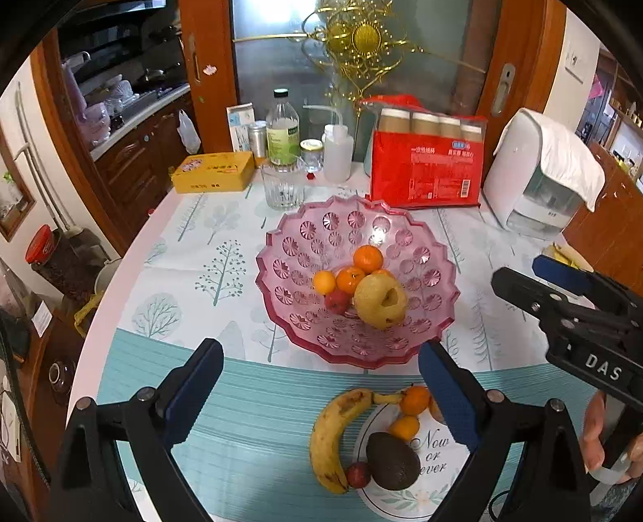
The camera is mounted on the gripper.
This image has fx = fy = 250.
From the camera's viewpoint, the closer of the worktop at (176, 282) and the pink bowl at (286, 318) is the pink bowl.
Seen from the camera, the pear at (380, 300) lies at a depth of 0.296 metres.
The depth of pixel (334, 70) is 0.467 metres.
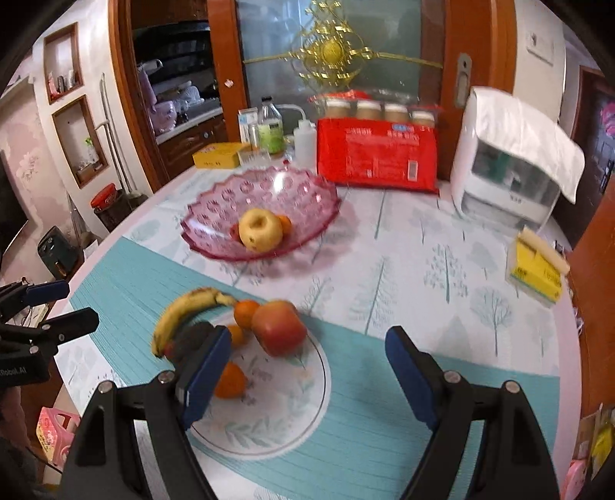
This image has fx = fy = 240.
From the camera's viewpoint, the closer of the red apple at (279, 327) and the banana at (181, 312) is the red apple.
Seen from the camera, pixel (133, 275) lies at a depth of 0.378 metres.
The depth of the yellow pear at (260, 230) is 0.342 metres.
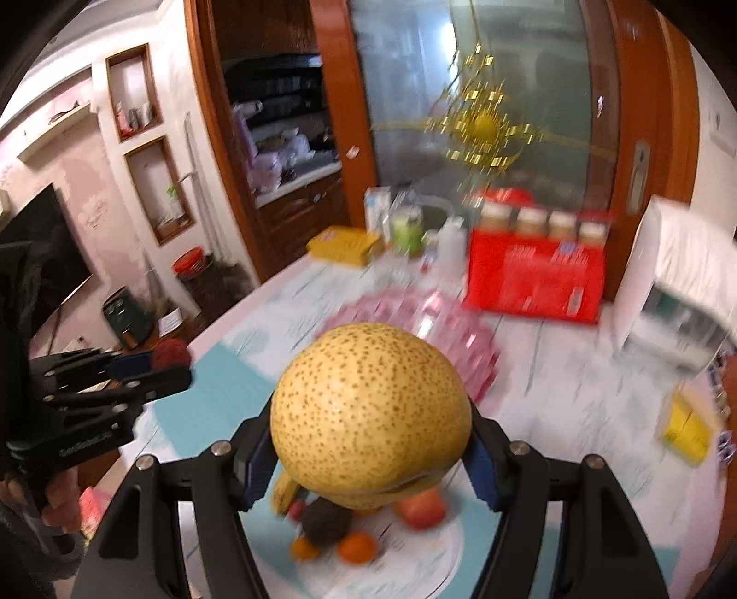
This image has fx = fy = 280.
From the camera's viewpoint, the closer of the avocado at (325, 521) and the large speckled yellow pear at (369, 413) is the large speckled yellow pear.
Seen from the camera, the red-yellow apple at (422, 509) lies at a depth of 0.239 metres.
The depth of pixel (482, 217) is 0.454 metres.
